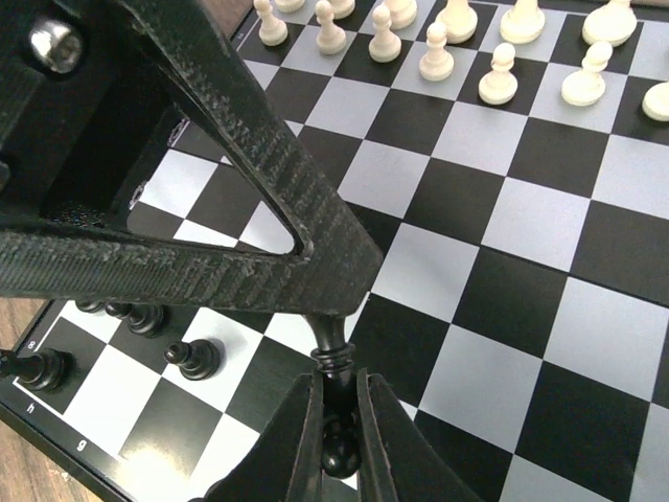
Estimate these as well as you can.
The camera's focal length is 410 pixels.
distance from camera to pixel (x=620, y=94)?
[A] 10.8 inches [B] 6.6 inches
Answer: B
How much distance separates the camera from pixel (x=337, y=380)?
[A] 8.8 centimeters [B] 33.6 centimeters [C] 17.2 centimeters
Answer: A
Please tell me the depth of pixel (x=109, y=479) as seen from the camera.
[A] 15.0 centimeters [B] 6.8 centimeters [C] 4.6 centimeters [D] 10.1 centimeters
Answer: A
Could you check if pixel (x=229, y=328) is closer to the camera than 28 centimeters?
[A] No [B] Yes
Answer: B
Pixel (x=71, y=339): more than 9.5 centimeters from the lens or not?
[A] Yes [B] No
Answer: A
